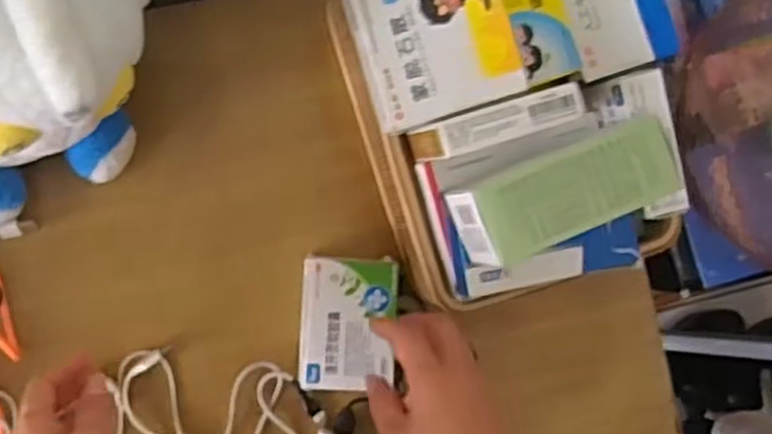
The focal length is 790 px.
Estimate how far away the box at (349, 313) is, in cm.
62.1
